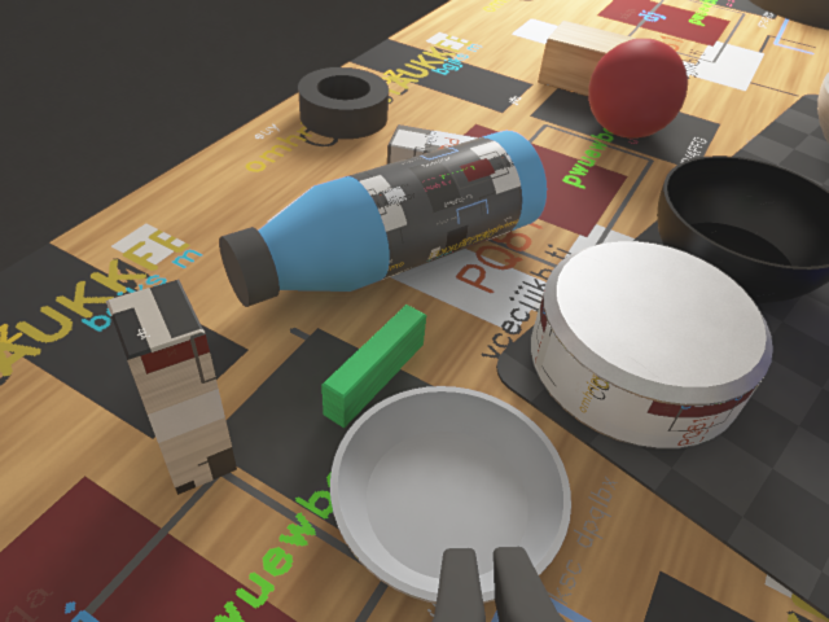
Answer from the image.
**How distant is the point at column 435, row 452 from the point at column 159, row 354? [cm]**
10

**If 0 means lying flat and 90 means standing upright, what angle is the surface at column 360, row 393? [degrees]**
90

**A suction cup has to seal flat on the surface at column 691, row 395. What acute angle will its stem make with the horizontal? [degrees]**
45

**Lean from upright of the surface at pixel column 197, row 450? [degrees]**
0

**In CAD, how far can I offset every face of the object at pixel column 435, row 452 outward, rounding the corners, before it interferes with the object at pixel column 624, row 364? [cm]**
2

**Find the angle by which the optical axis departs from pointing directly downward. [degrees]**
45

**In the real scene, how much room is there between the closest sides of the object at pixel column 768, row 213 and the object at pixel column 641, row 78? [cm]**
6

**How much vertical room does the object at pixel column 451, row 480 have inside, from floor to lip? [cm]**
1

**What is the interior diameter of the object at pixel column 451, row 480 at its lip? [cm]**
7

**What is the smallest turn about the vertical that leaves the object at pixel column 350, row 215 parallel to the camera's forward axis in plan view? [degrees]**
53

